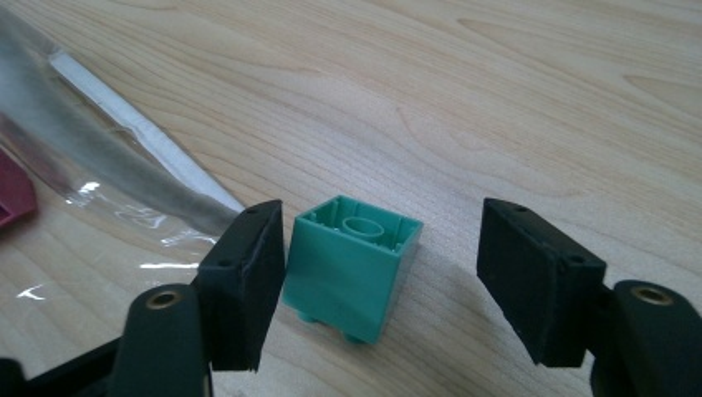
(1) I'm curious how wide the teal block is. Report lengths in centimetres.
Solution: 2.7
